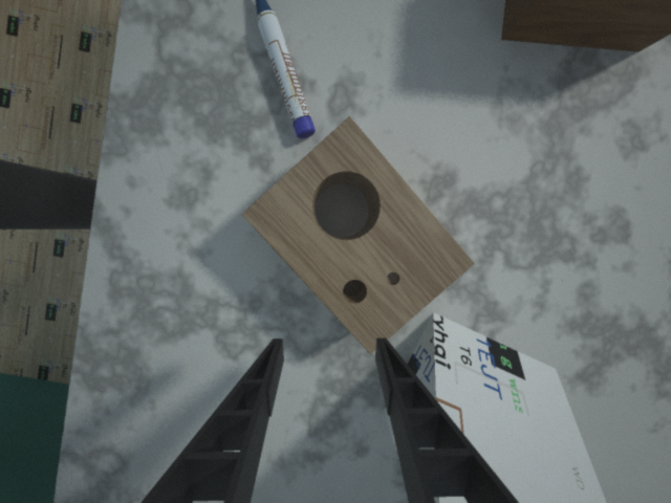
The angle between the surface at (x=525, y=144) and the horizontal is 0°.
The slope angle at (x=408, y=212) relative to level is 0°.
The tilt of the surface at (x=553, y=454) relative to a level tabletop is 52°.
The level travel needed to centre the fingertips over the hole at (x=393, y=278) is 4cm.
